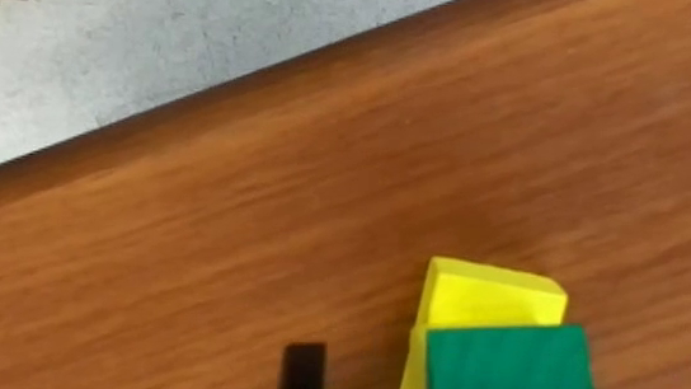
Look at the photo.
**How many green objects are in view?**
Just one.

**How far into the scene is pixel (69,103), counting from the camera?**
Approximately 36.5 inches

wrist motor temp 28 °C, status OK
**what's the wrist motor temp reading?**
28 °C

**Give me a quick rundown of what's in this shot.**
A brown wood-grain surface with yellow and green blocky pieces at the bottom edge, a dark piece to their left, and a grey surface in the top left corner.

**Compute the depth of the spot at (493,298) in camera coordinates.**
Approximately 7.8 inches

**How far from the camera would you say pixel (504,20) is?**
Approximately 8.1 inches

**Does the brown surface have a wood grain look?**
Yes, it has a visible wood grain.

